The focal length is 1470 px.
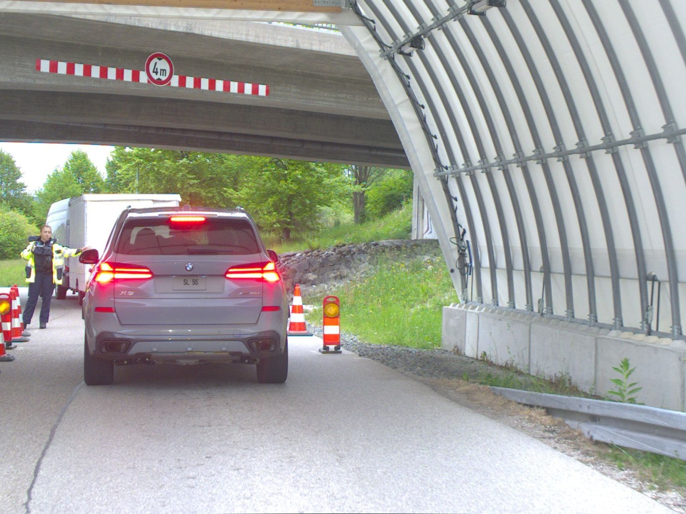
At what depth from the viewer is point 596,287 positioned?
52.2 ft

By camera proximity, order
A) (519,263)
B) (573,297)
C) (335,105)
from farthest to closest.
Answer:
(335,105)
(519,263)
(573,297)

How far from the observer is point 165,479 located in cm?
899

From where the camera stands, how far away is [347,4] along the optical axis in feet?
64.6

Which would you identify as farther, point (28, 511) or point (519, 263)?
point (519, 263)

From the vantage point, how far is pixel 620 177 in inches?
564

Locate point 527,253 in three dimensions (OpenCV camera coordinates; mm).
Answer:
(2248, -38, 17928)

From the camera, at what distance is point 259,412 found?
12.4 meters

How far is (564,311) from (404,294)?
11.3 metres

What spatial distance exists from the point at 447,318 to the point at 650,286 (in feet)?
29.5

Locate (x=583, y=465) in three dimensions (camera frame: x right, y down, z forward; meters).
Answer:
(1.59, 1.37, 9.72)

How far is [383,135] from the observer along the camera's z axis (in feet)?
141

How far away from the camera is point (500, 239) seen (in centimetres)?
1874

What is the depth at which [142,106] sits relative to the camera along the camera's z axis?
3821cm

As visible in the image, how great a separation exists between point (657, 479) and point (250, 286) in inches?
206

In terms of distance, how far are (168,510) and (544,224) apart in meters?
9.80

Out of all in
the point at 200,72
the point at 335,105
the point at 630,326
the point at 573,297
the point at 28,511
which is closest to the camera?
the point at 28,511

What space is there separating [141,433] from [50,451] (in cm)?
111

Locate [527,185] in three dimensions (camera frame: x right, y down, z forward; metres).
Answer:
(2.16, -0.83, 17.20)

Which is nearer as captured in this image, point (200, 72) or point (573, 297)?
point (573, 297)

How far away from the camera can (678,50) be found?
39.3 ft

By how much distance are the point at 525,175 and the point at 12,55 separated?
54.0 feet
